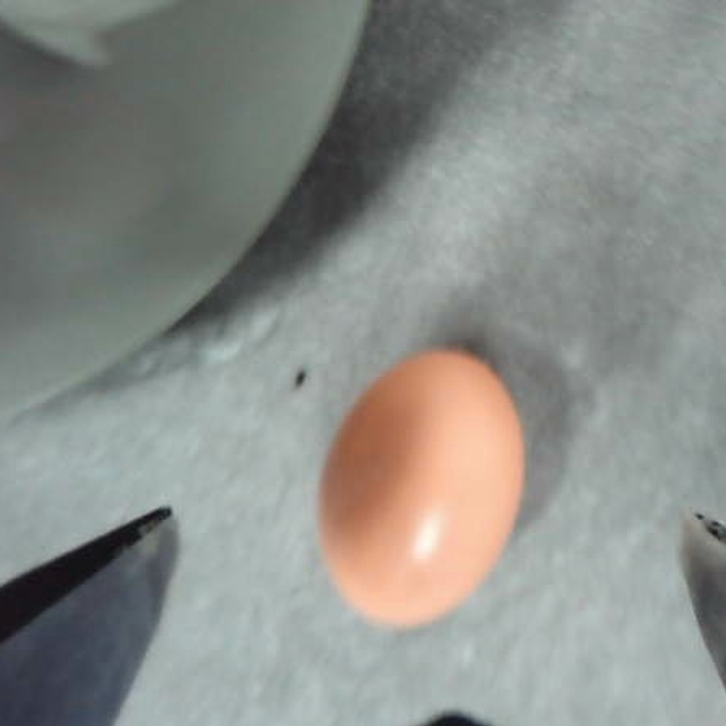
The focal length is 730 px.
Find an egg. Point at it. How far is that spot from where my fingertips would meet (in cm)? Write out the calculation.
Where the fingertips would meet: pixel (444, 528), depth ≈ 13.4 cm
Egg: pixel (424, 486), depth ≈ 14.6 cm
Forward = object depth − fingertip depth = 14.6 − 13.4 = 1.2 cm
Right of the fingertips ≈ -0.4 cm
Down from the fingertips ≈ -0.6 cm
Distance = √(forward² + right² + down²) = √(1.2² + (-0.4)² + (-0.6)²) = 1.4 cm
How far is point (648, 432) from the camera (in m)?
0.174
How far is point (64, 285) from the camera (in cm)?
17.0
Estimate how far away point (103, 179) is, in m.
0.176
